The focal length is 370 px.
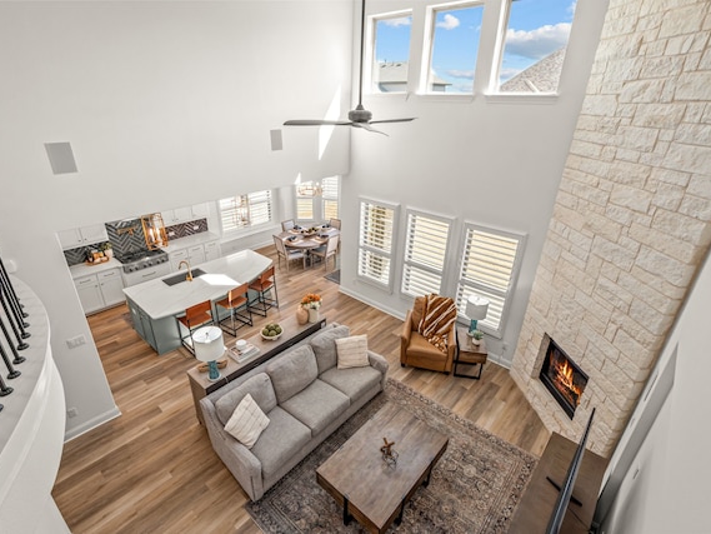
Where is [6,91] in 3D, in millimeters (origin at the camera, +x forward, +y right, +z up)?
(3573, -3527, 1768)

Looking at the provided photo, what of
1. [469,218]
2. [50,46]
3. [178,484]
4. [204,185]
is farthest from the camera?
[469,218]

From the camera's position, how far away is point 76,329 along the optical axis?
465 centimetres

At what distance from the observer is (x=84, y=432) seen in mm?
5111

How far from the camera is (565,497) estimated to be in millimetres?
2256

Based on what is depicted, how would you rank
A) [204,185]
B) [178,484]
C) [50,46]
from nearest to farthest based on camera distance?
[50,46] → [178,484] → [204,185]

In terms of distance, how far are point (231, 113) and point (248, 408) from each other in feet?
13.6

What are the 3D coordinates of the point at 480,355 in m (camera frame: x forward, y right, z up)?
(6.08, 2.04, -1.45)

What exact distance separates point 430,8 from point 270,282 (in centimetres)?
585

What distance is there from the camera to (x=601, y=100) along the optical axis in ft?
14.3

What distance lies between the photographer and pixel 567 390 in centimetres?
514

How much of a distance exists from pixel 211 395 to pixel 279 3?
5.69 meters

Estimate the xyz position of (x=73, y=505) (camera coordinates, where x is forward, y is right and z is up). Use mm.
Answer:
(4179, -3320, -2801)

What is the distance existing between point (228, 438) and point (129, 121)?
4036 millimetres

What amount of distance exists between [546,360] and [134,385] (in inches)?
261

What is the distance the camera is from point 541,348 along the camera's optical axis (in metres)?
5.56

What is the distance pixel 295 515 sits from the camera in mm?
4149

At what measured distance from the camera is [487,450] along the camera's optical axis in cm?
502

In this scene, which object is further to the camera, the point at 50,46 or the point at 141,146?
the point at 141,146

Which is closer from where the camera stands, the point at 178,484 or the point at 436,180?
the point at 178,484

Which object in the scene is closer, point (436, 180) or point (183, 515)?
point (183, 515)

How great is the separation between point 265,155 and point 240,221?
5.72m

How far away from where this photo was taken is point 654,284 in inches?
145
